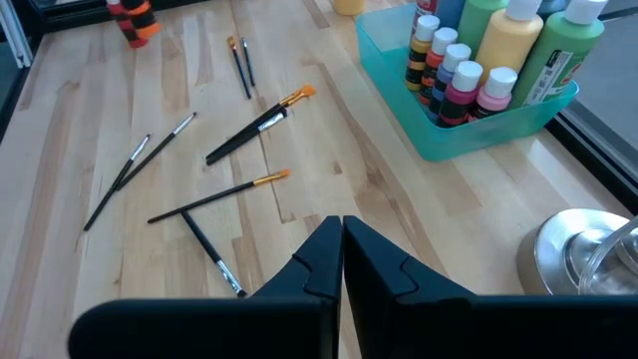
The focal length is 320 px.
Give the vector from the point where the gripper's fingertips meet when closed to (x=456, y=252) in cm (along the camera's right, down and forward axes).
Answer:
(13.1, 5.7, 21.7)

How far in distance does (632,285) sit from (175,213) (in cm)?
42.3

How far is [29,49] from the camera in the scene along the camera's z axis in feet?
1.923

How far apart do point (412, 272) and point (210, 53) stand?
0.583 meters

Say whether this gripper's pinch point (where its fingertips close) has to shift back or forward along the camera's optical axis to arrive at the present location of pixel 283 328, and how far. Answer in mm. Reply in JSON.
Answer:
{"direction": "back", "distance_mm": 75}

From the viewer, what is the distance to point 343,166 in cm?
39.9

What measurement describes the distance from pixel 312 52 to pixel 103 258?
1.380 feet

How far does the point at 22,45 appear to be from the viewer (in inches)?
22.52

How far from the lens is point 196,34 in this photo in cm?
60.0

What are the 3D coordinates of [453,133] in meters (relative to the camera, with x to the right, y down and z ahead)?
(0.148, -0.049, 0.349)

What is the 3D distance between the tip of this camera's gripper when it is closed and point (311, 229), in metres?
0.245

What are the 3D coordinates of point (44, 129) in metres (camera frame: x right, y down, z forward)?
(-0.403, -0.073, 0.474)

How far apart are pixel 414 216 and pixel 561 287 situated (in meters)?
0.139

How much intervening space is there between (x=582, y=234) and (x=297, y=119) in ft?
1.115

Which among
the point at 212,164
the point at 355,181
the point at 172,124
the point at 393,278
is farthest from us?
the point at 172,124

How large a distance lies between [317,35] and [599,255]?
497 millimetres

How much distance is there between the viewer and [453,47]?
1.188ft

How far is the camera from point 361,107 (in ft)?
1.500

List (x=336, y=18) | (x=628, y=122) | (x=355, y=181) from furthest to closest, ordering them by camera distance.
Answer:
(x=628, y=122) → (x=336, y=18) → (x=355, y=181)

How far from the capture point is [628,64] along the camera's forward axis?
1761 millimetres

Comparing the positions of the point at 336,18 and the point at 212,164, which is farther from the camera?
the point at 336,18

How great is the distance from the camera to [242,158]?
0.416 metres

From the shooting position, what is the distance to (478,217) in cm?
34.7

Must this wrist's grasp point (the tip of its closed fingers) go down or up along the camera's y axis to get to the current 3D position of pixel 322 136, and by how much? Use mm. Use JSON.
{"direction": "up", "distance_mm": 75}

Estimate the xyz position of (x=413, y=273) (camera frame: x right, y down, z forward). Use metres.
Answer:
(0.020, 0.020, 0.066)

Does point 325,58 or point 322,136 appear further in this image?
point 325,58

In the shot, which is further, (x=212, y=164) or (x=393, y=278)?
(x=212, y=164)
